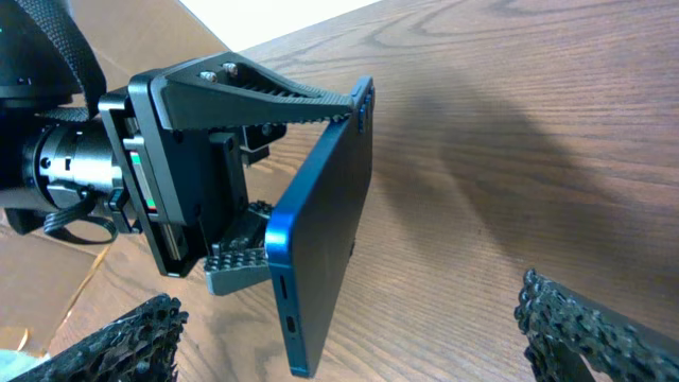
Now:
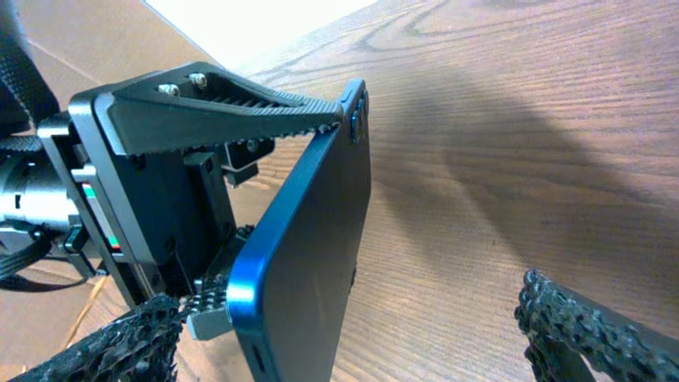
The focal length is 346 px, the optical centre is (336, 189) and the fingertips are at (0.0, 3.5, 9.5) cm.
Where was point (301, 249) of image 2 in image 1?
[318, 214]
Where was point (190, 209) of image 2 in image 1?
[214, 182]
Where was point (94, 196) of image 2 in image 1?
[140, 163]
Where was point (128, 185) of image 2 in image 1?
[170, 155]
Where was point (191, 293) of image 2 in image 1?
[209, 255]
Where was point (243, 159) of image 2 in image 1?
[257, 142]
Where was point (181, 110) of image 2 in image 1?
[220, 95]
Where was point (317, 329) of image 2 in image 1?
[323, 282]
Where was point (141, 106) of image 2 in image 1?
[188, 89]
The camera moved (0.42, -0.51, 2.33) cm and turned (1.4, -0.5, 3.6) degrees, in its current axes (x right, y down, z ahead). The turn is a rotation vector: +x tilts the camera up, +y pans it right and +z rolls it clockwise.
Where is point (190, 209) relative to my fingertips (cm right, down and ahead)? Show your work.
Match in image 1: (214, 182)
Lens distortion: small
Without the rotation = (214, 182) rotated by (-1.4, 0.5, -3.6) degrees = (217, 198)
Shift in x = 217 − 190 = 27 px
Pixels from centre = 217 − 336 = -119 px
Depth = (focal length × move right − pixels from centre × move ahead) ÷ shift = (346 × 0.42 − (-119) × 2.33) ÷ 27 = (145.32 − (-277.27)) ÷ 27 = 422.59 ÷ 27 = 15.7 cm
Right of the camera = (x − centre x) × depth ÷ focal length = (190 − 336) × 15.7 ÷ 346 = -6.6 cm
Down from the camera = (y − centre y) × depth ÷ focal length = (209 − 189) × 15.7 ÷ 346 = 0.9 cm
From the fingertips = (right, down, depth) − fingertips = (-6.6, 0.9, 15.7) − (0.0, 3.5, 9.5) = (-6.6, -2.6, 6.2) cm
Between the fingers? no
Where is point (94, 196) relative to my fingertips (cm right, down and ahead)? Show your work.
Match in image 1: (140, 163)
Lens distortion: small
Without the rotation = (140, 163) rotated by (-1.4, 0.5, -3.6) degrees = (143, 184)
Shift in x = 143 − 94 = 49 px
Pixels from centre = 143 − 336 = -193 px
Depth = (focal length × move right − pixels from centre × move ahead) ÷ shift = (346 × 0.42 − (-193) × 2.33) ÷ 49 = (145.32 − (-449.69)) ÷ 49 = 595.01 ÷ 49 = 12.1 cm
Right of the camera = (x − centre x) × depth ÷ focal length = (94 − 336) × 12.1 ÷ 346 = -8.5 cm
Down from the camera = (y − centre y) × depth ÷ focal length = (196 − 189) × 12.1 ÷ 346 = 0.2 cm
From the fingertips = (right, down, depth) − fingertips = (-8.5, 0.2, 12.1) − (0.0, 3.5, 9.5) = (-8.5, -3.3, 2.6) cm
Between the fingers? no
